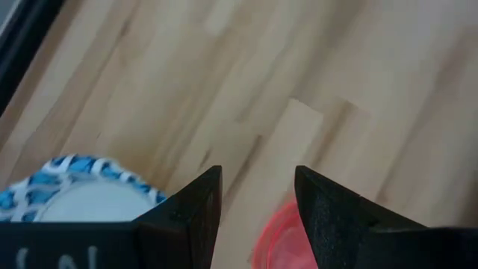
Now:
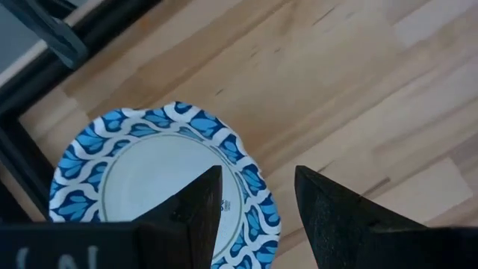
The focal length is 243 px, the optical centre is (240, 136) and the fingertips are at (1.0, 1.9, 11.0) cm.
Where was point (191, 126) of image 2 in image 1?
[71, 171]
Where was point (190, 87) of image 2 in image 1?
[74, 143]
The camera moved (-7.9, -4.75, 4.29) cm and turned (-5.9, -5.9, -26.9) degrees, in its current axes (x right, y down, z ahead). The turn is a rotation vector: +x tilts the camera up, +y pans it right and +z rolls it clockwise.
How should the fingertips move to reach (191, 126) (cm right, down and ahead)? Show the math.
Same point in image 1: (71, 171)
Lens distortion: small
Without the rotation = (71, 171) rotated by (5.9, 5.9, 26.9) degrees = (112, 75)
Parallax in x = 112 - 191 = -79 px
Pixels from centre = 112 - 240 = -128 px
Depth = (focal length * move right - pixels from centre * move ahead) / parallax = (243 * (-7.9) - (-128) * 4.29) / (-79) = (-1919.7 - (-549.12)) / (-79) = -1370.58 / (-79) = 17.3 cm
Right of the camera = (x - centre x) * depth / focal length = (191 - 240) * 17.3 / 243 = -3.5 cm
Down from the camera = (y - centre y) * depth / focal length = (126 - 136) * 17.3 / 243 = -0.7 cm
From the fingertips = (right, down, depth) - fingertips = (-3.5, -0.7, 17.3) - (1.0, 1.9, 11.0) = (-4.5, -2.6, 6.3) cm
Between the fingers? no
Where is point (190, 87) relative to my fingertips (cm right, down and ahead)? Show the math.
Same point in image 1: (74, 143)
Lens distortion: small
Without the rotation = (74, 143) rotated by (5.9, 5.9, 26.9) degrees = (125, 52)
Parallax in x = 125 - 190 = -65 px
Pixels from centre = 125 - 240 = -115 px
Depth = (focal length * move right - pixels from centre * move ahead) / parallax = (243 * (-7.9) - (-115) * 4.29) / (-65) = (-1919.7 - (-493.35)) / (-65) = -1426.35 / (-65) = 21.9 cm
Right of the camera = (x - centre x) * depth / focal length = (190 - 240) * 21.9 / 243 = -4.5 cm
Down from the camera = (y - centre y) * depth / focal length = (87 - 136) * 21.9 / 243 = -4.4 cm
From the fingertips = (right, down, depth) - fingertips = (-4.5, -4.4, 21.9) - (1.0, 1.9, 11.0) = (-5.5, -6.3, 10.9) cm
Between the fingers? no
